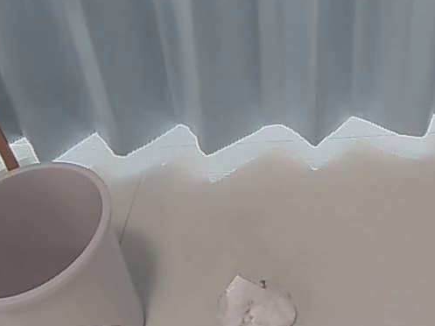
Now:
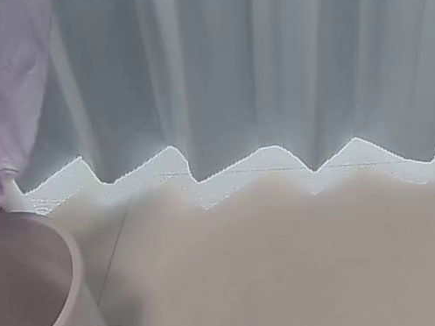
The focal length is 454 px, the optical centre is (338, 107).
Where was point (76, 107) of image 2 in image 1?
[95, 85]
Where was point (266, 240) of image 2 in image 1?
[270, 206]
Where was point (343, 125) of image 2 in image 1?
[341, 104]
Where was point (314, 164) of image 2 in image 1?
[315, 139]
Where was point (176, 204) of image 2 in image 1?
[185, 177]
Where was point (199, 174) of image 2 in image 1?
[207, 149]
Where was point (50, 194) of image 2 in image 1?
[71, 162]
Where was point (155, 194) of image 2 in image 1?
[165, 168]
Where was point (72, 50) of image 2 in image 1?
[94, 31]
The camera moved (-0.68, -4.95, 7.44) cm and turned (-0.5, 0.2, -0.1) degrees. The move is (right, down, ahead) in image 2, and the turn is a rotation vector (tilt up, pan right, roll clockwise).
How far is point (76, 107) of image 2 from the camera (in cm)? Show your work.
Same point in image 1: (95, 85)
Lens distortion: too large to triangulate
Depth ≈ 71.0 cm
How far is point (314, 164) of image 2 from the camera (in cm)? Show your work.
Same point in image 1: (315, 139)
Lens distortion: small
Without the rotation = (315, 139) rotated by (0.5, -0.2, 0.1) degrees = (313, 135)
Parallax in y = 135 − 164 = -29 px
Pixels from centre = 135 − 107 = 28 px
Depth = (focal length × move down − pixels from centre × move ahead) / parallax = (454 × (-4.95) − 28 × 7.44) / (-29) = (-2247.3 − 208.32) / (-29) = -2455.62 / (-29) = 84.7 cm
